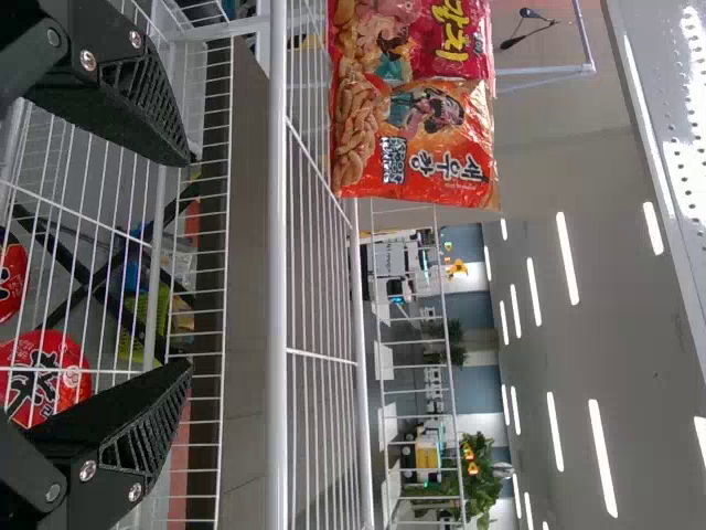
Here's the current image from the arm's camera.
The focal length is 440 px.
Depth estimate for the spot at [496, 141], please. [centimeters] 158.9 cm, roughly.
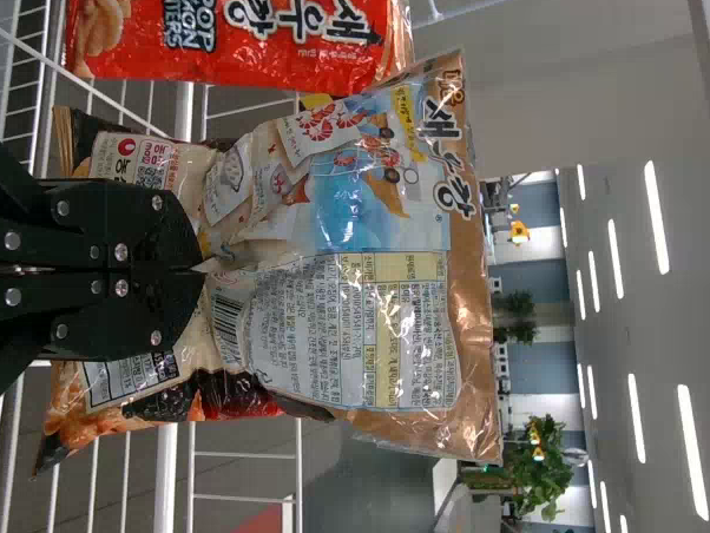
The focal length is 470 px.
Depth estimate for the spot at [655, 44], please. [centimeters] 120.5 cm, roughly.
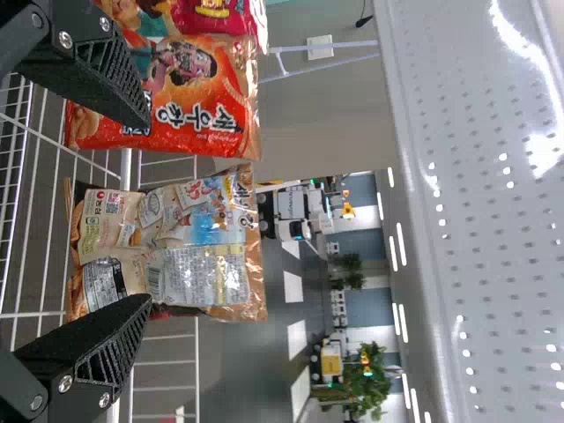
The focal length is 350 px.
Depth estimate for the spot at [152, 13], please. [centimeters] 42.7 cm, roughly.
